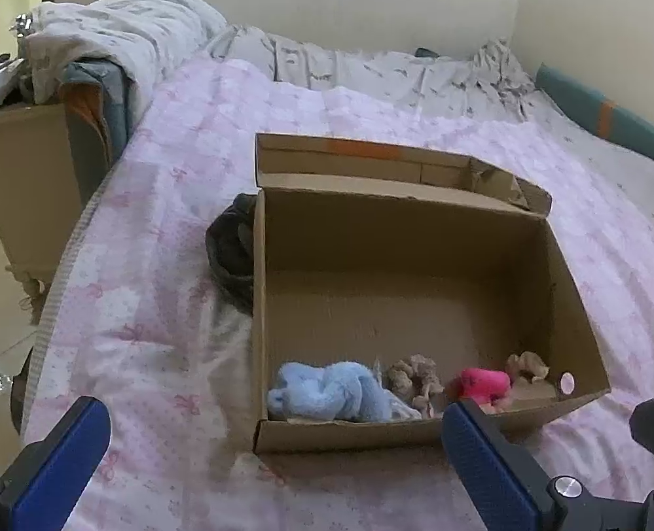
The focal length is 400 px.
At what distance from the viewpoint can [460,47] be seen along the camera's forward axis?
5.353 feet

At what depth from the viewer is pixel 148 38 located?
0.607 meters

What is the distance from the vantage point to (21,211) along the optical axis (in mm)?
743

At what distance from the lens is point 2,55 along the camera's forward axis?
0.620m

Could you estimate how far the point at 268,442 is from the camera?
0.789ft

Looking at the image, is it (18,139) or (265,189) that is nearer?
(265,189)

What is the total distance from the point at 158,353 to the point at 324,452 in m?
0.164

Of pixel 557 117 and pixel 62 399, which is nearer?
pixel 62 399

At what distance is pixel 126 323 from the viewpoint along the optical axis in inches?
13.04

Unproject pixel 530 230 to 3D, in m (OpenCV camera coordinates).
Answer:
(0.207, -0.036, 0.371)

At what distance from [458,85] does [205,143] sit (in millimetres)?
1165

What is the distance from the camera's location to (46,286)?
91.8 centimetres

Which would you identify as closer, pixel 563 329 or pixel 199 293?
pixel 563 329

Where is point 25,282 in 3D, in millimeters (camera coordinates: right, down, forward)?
(-826, 39, 889)

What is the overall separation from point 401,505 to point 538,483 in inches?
8.95

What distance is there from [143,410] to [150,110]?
18.42 inches

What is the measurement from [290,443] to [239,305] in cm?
17.2

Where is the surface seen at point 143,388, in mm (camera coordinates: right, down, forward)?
(-144, 98, 286)

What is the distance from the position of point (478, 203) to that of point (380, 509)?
0.883 ft

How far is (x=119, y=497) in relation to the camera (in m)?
0.218

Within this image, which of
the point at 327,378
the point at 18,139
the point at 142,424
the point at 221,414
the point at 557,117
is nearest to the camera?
the point at 327,378

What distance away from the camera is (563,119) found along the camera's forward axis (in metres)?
1.247

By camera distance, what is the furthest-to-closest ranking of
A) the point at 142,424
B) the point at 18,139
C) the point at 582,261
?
the point at 18,139 → the point at 582,261 → the point at 142,424
